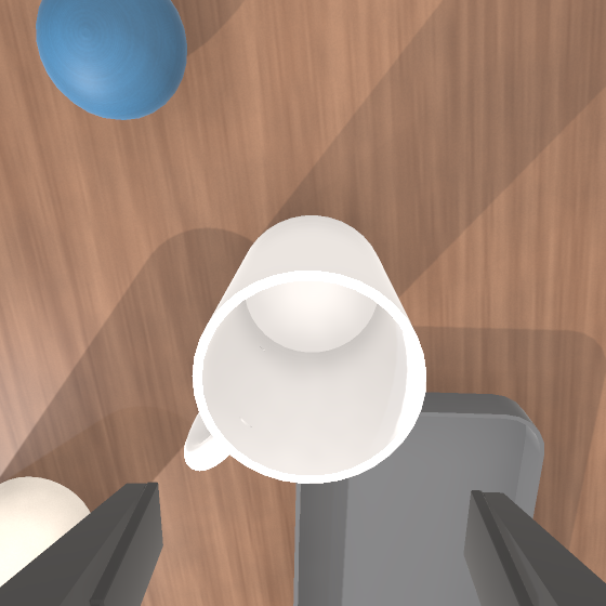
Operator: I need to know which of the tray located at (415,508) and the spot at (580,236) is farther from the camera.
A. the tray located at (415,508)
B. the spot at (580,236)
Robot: A. the tray located at (415,508)
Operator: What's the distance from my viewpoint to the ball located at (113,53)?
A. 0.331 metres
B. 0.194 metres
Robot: B. 0.194 metres
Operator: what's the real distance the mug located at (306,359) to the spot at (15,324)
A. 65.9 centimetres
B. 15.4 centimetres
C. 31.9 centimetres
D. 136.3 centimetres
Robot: B. 15.4 centimetres
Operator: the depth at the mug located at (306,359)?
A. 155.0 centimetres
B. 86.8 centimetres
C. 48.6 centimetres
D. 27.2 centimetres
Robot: D. 27.2 centimetres
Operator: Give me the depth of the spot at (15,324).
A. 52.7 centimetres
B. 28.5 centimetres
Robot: B. 28.5 centimetres
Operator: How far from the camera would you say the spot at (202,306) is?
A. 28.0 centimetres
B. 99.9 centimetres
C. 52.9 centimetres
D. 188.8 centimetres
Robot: A. 28.0 centimetres
